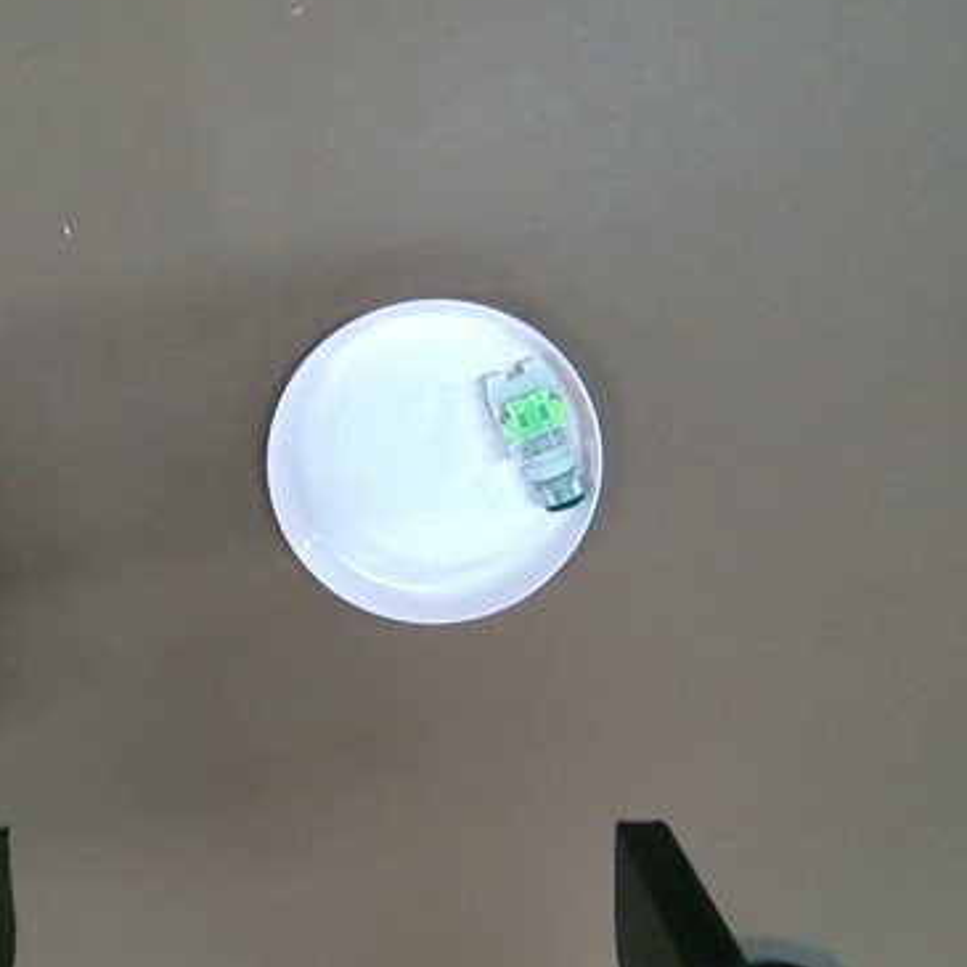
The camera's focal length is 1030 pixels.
<question>Find the true width of the pale plate.</question>
<answer>approximately 18.4 cm</answer>
<question>i need the depth for the pale plate</question>
<answer>approximately 58.6 cm</answer>
